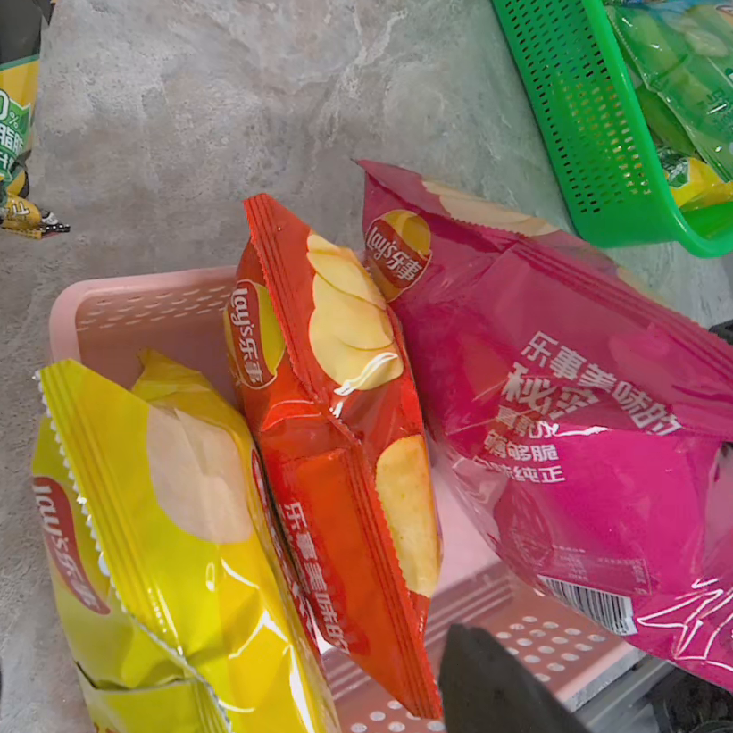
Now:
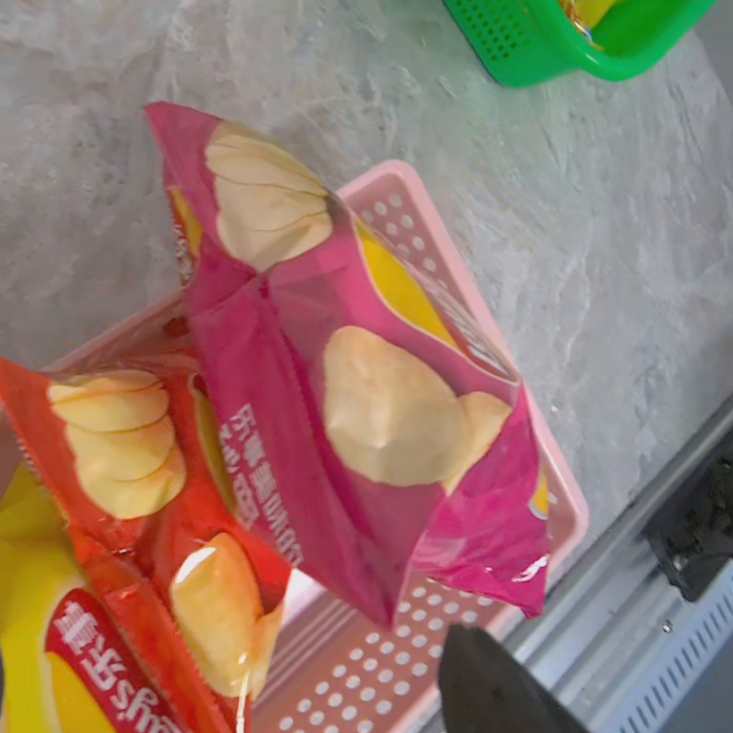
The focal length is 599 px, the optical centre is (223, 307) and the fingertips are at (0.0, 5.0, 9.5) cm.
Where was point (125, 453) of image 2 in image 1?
[361, 321]
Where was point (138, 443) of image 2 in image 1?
[374, 317]
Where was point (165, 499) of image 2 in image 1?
[384, 379]
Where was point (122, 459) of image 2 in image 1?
[357, 326]
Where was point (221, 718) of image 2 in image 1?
[411, 609]
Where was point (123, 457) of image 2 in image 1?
[358, 324]
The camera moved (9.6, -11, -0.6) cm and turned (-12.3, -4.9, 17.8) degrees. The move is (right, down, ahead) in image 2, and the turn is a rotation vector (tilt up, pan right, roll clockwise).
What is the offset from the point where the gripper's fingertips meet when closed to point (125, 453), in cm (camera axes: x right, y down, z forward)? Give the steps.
Match in image 1: (361, 321)
Lens distortion: small
Without the rotation = (361, 321) rotated by (12.3, 4.9, -17.8) degrees = (397, 138)
Disparity in y = 138 - 453 = -315 px
Pixels from centre = 138 - 307 = -169 px
Depth = (focal length * move down - pixels from centre * move ahead) / disparity = (599 * (-11) - (-169) * (-0.6)) / (-315) = (-6589 - 101.4) / (-315) = -6690.4 / (-315) = 21.2 cm
Right of the camera ≈ -3.5 cm
Down from the camera ≈ 4.8 cm
Offset = (right, down, depth) - fingertips = (-3.5, 4.8, 21.2) - (0.0, 5.0, 9.5) = (-3.5, -0.2, 11.7) cm
Between the fingers? no
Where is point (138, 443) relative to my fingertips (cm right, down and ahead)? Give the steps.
Match in image 1: (374, 317)
Lens distortion: small
Without the rotation = (374, 317) rotated by (12.3, 4.9, -17.8) degrees = (409, 129)
Disparity in y = 129 - 443 = -314 px
Pixels from centre = 129 - 307 = -178 px
Depth = (focal length * move down - pixels from centre * move ahead) / disparity = (599 * (-11) - (-178) * (-0.6)) / (-314) = (-6589 - 106.8) / (-314) = -6695.8 / (-314) = 21.3 cm
Right of the camera ≈ -3.0 cm
Down from the camera ≈ 4.5 cm
Offset = (right, down, depth) - fingertips = (-3.0, 4.5, 21.3) - (0.0, 5.0, 9.5) = (-3.0, -0.5, 11.8) cm
Between the fingers? no
